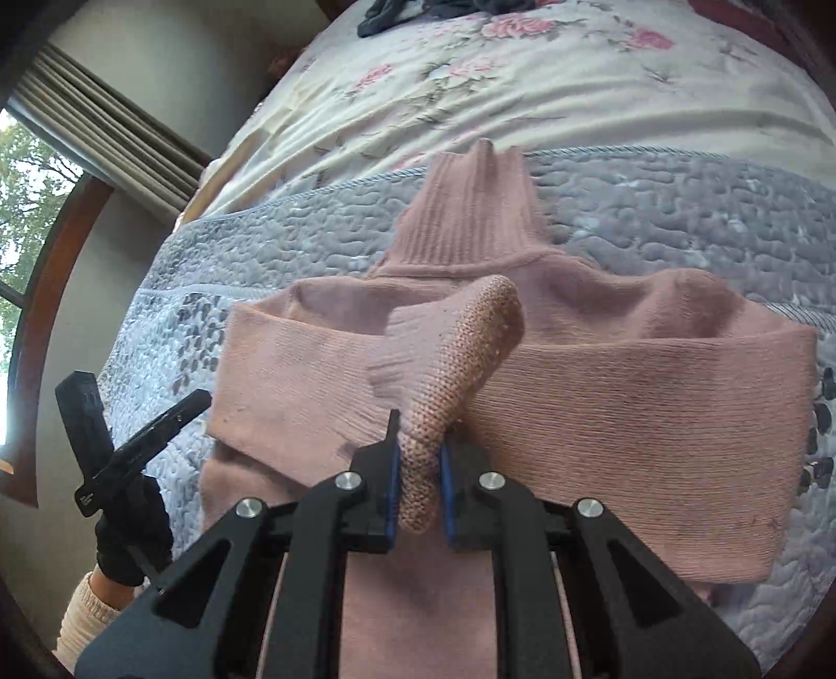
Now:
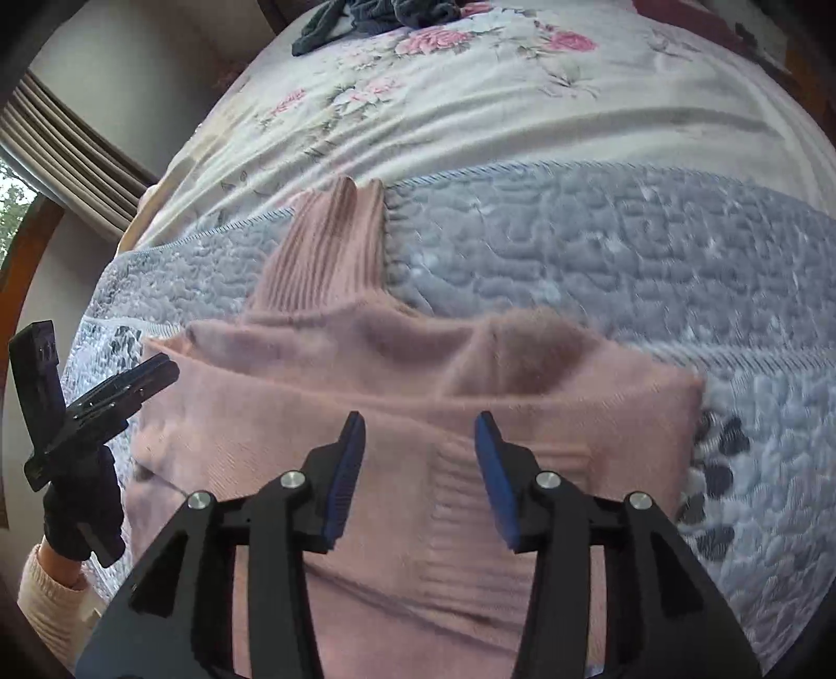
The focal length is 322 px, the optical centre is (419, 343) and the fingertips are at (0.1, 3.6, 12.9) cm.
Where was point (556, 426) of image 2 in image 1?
[732, 363]
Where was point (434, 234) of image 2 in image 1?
[591, 201]
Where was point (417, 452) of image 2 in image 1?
[624, 389]
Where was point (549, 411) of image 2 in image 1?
[726, 350]
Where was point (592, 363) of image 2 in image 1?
[741, 317]
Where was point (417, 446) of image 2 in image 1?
[624, 384]
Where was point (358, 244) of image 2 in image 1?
[518, 202]
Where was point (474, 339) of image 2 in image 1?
[656, 292]
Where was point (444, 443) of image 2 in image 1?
[650, 379]
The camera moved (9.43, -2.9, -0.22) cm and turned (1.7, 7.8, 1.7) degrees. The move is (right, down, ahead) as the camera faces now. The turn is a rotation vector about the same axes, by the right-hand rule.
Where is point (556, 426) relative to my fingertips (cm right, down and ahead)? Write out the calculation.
Match in image 1: (732, 363)
Lens distortion: too large to triangulate
Depth by eye ≈ 13.7 cm
Right of the camera ≈ 6.4 cm
Down from the camera ≈ 3.9 cm
Offset = (right, down, depth) − fingertips = (6.4, 3.9, 13.7) − (0.1, 3.6, 12.9) = (6.3, 0.3, 0.8) cm
Between the fingers? no
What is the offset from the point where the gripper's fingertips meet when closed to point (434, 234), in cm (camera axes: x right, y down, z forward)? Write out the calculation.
Match in image 1: (591, 201)
Lens distortion: too large to triangulate
Depth by eye ≈ 24.0 cm
Right of the camera ≈ 1.2 cm
Down from the camera ≈ -8.5 cm
Offset = (right, down, depth) − fingertips = (1.2, -8.5, 24.0) − (0.1, 3.6, 12.9) = (1.1, -12.1, 11.1) cm
Between the fingers? no
